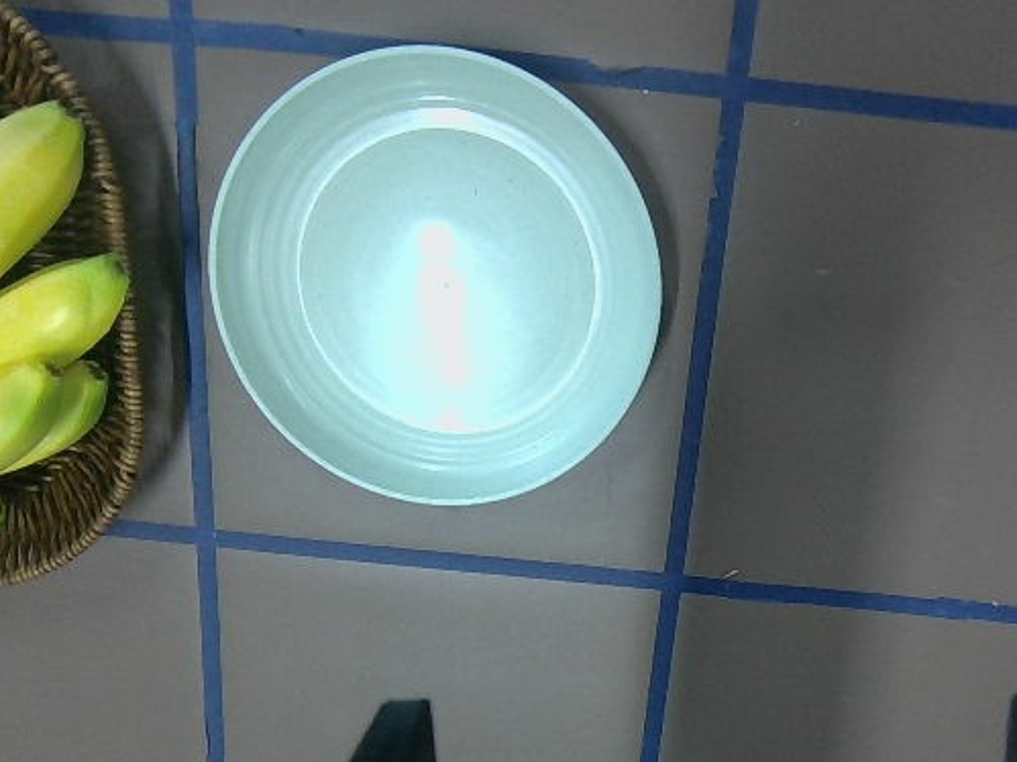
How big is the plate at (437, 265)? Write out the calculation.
True size ≈ 19.5 cm
Opposite edges: (269, 110), (600, 441)
Size in the image = sqrt((600 - 269)^2 + (441 - 110)^2) = 468 px
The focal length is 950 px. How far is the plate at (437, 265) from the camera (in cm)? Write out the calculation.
Depth = focal length * true size / size in the image = 950 * 19.5 / 468 = 39.6 cm
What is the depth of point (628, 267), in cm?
41.8
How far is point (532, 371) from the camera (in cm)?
44.2
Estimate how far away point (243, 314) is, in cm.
42.4
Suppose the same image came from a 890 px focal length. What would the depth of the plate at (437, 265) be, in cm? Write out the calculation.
Depth = focal length * true size / size in the image = 890 * 19.5 / 468 = 37.1 cm
